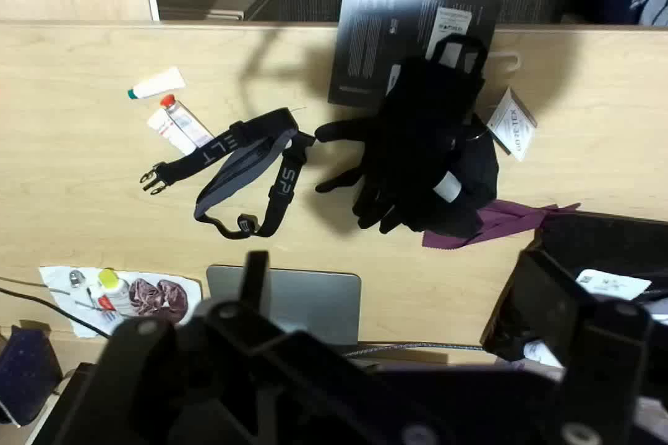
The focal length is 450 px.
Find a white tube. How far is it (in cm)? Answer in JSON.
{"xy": [168, 81], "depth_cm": 53.1}
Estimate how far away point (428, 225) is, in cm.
55.0
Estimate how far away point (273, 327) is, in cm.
10.9
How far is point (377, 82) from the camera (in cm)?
49.4
